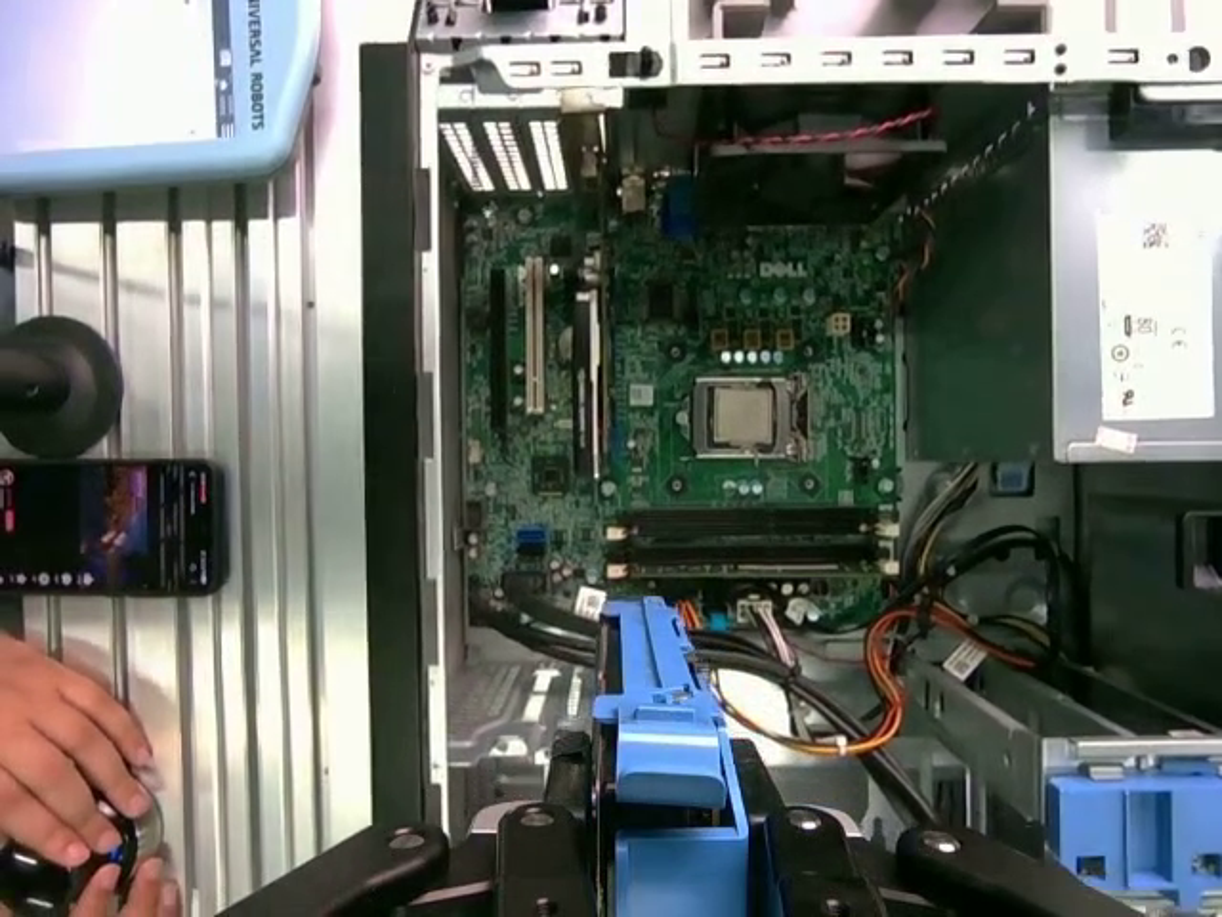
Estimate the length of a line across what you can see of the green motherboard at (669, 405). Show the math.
Actual size: about 24.3 cm
Opposite edges: (466, 405), (896, 405)
Apparent size = 896 - 466 = 430 px
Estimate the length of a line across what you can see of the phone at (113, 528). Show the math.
Actual size: about 7.8 cm
Opposite edges: (113, 461), (113, 595)
Apparent size = 595 - 461 = 134 px
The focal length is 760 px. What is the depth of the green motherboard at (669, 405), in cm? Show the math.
Distance from the camera = focal length * actual size / apparent size = 760 * 24.3 / 430 = 42.9 cm
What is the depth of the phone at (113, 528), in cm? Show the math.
Distance from the camera = focal length * actual size / apparent size = 760 * 7.8 / 134 = 44.2 cm
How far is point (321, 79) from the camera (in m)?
0.441
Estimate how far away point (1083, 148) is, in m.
0.284
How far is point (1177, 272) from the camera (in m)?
0.284
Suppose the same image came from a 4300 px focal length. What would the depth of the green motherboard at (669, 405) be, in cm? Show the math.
Distance from the camera = focal length * actual size / apparent size = 4300 * 24.3 / 430 = 243.0 cm
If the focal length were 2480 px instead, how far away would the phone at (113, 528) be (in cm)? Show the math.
Distance from the camera = focal length * actual size / apparent size = 2480 * 7.8 / 134 = 144.4 cm
